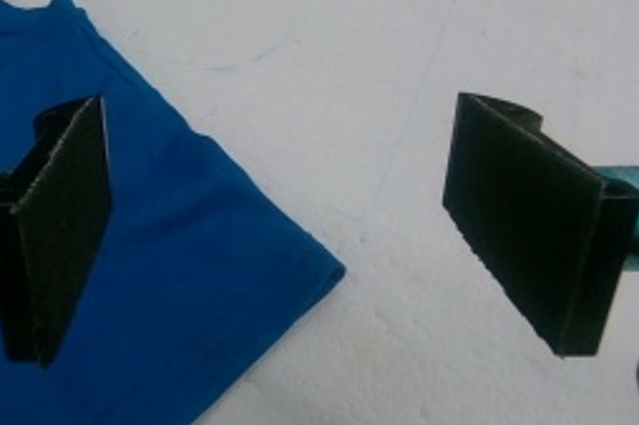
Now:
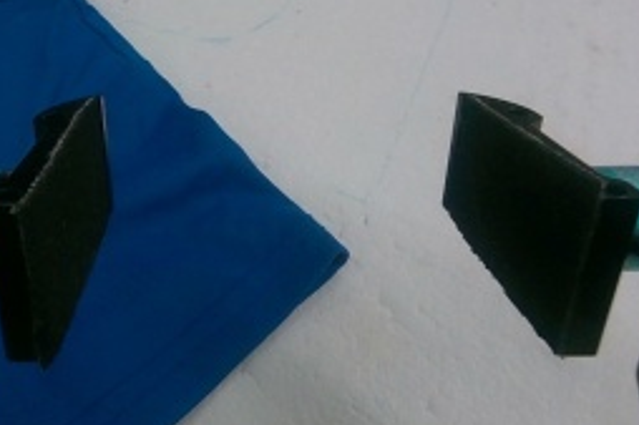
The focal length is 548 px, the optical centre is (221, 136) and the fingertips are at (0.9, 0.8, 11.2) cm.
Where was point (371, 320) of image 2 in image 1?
[367, 332]
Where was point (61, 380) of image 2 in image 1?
[68, 390]
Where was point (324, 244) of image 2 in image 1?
[323, 261]
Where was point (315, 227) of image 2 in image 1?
[314, 245]
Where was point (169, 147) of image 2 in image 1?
[175, 170]
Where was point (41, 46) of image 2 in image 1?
[56, 77]
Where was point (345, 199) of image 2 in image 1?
[343, 218]
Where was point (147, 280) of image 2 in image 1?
[153, 296]
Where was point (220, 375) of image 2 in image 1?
[224, 385]
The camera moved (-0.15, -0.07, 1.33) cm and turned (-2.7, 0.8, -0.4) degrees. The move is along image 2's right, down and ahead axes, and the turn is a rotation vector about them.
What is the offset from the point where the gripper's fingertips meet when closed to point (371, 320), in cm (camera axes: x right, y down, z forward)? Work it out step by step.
In image 1: (367, 332)
Lens distortion: small
With the camera's turn undone = (367, 332) rotated by (2.7, -0.8, 0.4) degrees = (355, 304)
Shift in x = 355 - 371 = -16 px
Pixels from centre = 355 - 221 = 134 px
Depth = (focal length × move right - pixels from centre × move ahead) / shift = (548 × (-0.15) - 134 × 1.33) / (-16) = (-82.2 - 178.22) / (-16) = -260.42 / (-16) = 16.3 cm
Right of the camera = (x - centre x) × depth / focal length = (371 - 221) × 16.3 / 548 = 4.5 cm
Down from the camera = (y - centre y) × depth / focal length = (320 - 136) × 16.3 / 548 = 5.5 cm
From the fingertips = (right, down, depth) - fingertips = (4.5, 5.5, 16.3) - (0.9, 0.8, 11.2) = (3.6, 4.7, 5.1) cm
Is that point where the fingertips would close? no
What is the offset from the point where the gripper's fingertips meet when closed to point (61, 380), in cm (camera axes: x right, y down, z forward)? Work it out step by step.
In image 1: (68, 390)
Lens distortion: small
With the camera's turn undone = (68, 390) rotated by (2.7, -0.8, 0.4) degrees = (61, 359)
Shift in y = 359 - 380 = -21 px
Pixels from centre = 359 - 136 = 223 px
Depth = (focal length × move down - pixels from centre × move ahead) / shift = (548 × (-0.07) - 223 × 1.33) / (-21) = (-38.36 - 296.59) / (-21) = -334.95 / (-21) = 15.9 cm
Right of the camera = (x - centre x) × depth / focal length = (61 - 221) × 15.9 / 548 = -4.6 cm
Down from the camera = (y - centre y) × depth / focal length = (380 - 136) × 15.9 / 548 = 7.1 cm
From the fingertips = (right, down, depth) - fingertips = (-4.6, 7.1, 15.9) - (0.9, 0.8, 11.2) = (-5.5, 6.3, 4.7) cm
Is that point where the fingertips would close? no
